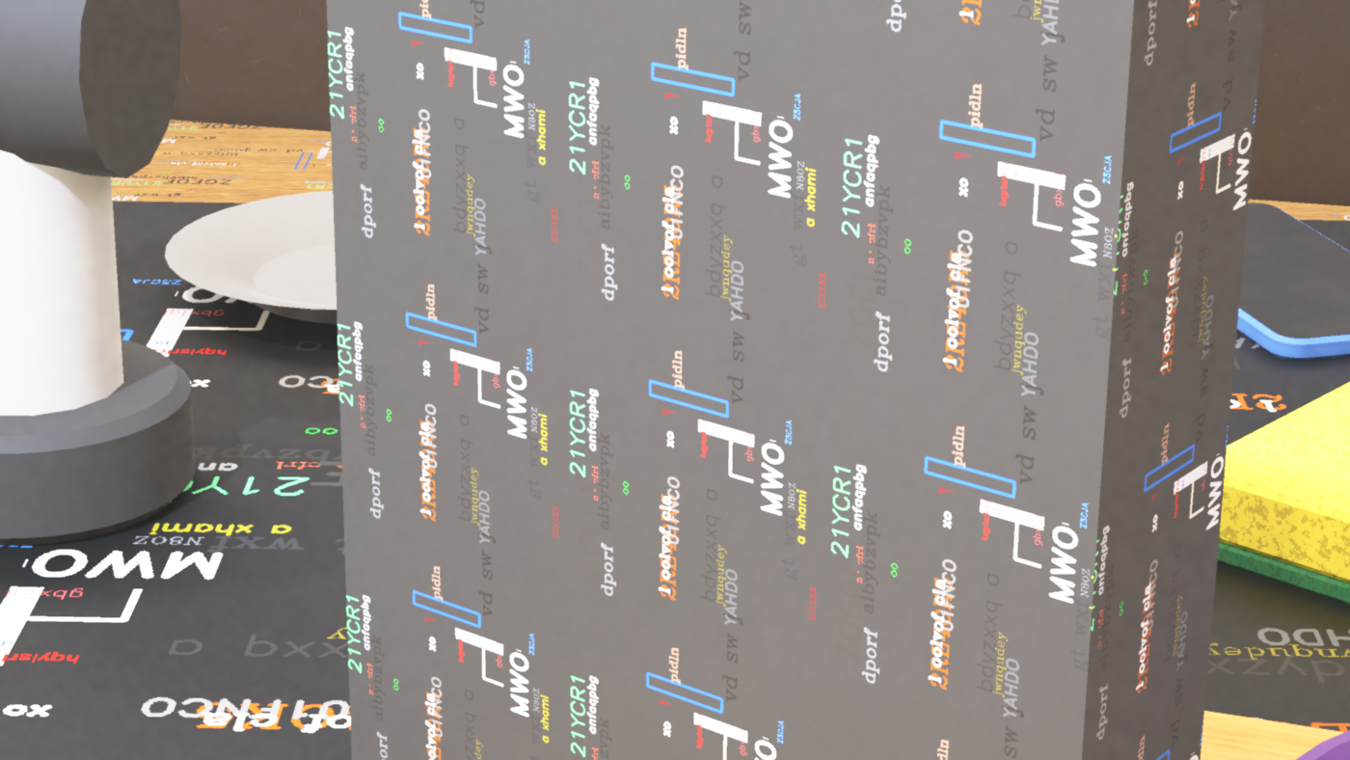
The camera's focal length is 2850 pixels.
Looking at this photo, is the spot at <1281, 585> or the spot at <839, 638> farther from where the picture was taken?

The spot at <1281, 585>

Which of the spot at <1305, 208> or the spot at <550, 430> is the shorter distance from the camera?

The spot at <550, 430>

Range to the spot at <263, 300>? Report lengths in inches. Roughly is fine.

40 inches

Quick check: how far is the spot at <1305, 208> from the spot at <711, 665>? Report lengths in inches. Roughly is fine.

139 inches

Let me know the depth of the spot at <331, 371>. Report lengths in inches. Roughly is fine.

39 inches

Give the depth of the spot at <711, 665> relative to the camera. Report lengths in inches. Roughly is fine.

23 inches

